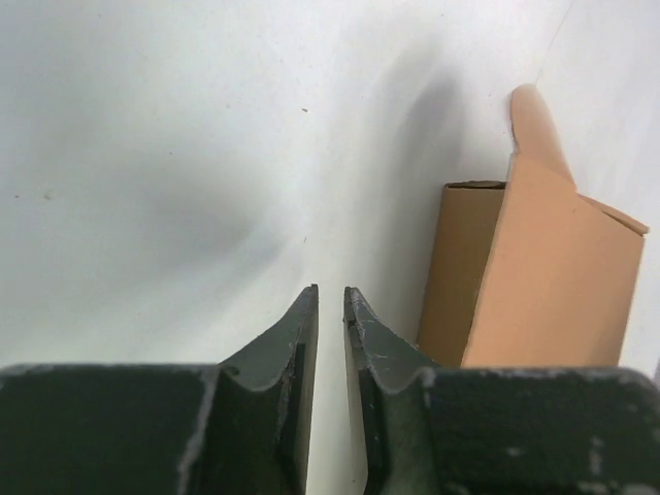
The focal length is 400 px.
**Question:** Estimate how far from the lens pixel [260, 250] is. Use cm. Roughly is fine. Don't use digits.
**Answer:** Seventeen centimetres.

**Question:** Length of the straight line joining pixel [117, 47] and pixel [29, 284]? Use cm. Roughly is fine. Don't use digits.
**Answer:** Eight centimetres.

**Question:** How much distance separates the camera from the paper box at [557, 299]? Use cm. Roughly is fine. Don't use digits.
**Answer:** Twenty-one centimetres.

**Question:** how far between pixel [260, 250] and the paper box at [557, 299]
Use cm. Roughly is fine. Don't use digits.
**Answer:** Sixteen centimetres.

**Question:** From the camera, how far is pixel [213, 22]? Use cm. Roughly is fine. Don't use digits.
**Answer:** Fourteen centimetres.

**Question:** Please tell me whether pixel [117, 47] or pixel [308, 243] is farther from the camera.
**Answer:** Pixel [308, 243].

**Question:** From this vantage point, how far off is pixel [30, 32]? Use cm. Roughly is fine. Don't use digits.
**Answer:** Eleven centimetres.

